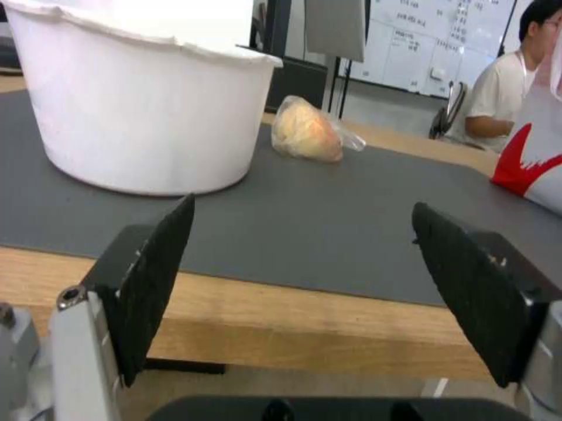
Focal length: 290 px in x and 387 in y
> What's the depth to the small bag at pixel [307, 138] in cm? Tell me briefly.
37 cm.
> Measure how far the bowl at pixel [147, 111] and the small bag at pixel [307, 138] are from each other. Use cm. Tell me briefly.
It's about 22 cm.
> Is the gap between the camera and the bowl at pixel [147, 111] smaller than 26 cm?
yes
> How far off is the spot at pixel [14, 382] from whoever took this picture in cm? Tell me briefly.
7 cm from the camera.
